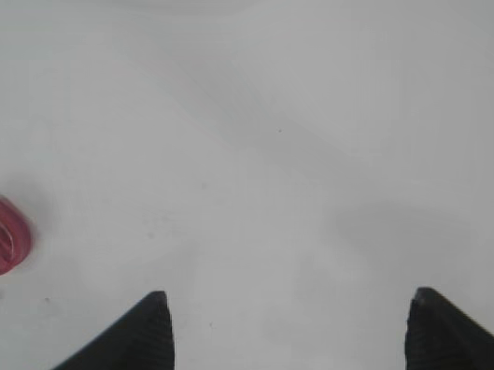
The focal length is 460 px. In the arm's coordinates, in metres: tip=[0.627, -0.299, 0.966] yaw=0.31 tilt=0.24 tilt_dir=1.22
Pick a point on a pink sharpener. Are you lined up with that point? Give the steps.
Pink sharpener: pixel (7, 236)
Going straight down, the gripper lands at: (241, 183)
Offset right in the picture ≈ -0.130 m
Offset up in the picture ≈ -0.022 m
Picture right, in the arm's axes = (cos(yaw), sin(yaw)) = (cos(0.31), sin(0.31)) = (0.952, 0.305)
Picture up, in the arm's axes = (-sin(yaw), cos(yaw)) = (-0.305, 0.952)
Move = offset right × picture right + offset up × picture up = -0.130 × (0.952, 0.305) + (-0.022) × (-0.305, 0.952) = (-0.117, -0.061) m
Target = tip + move = (0.627, -0.299) + (-0.117, -0.061) = (0.510, -0.360) m
Length of the move = √((-0.117)² + (-0.061)²) = 0.132 m
Lined up (within 0.02 m)? 0.132 ≥ 0.02, so no
